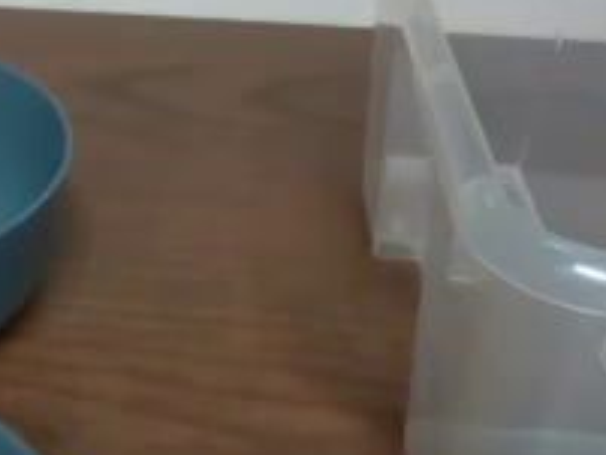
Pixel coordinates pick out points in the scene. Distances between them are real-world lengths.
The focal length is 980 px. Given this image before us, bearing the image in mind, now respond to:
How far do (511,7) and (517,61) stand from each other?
27 mm

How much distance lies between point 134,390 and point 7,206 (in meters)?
0.097

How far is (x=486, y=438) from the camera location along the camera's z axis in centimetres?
23.7

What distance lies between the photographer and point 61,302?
366 mm

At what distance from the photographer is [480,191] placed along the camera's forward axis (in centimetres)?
21.3

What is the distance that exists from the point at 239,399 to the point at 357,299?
75mm

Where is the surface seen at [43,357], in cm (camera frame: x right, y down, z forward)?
(-9.2, 4.6, 34.0)

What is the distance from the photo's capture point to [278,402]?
338mm

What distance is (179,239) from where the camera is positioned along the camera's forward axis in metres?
0.408

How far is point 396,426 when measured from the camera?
336 millimetres

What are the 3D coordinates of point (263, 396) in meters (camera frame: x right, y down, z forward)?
(-0.015, 0.058, 0.340)

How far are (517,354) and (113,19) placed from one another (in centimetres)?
42.9

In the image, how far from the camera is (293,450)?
32.1cm

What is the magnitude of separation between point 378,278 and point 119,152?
0.463 feet

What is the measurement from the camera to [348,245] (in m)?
0.419

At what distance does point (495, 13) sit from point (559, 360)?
0.257 metres

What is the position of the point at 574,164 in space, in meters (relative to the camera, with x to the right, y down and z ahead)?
(0.128, -0.031, 0.483)

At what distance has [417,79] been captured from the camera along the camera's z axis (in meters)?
0.257
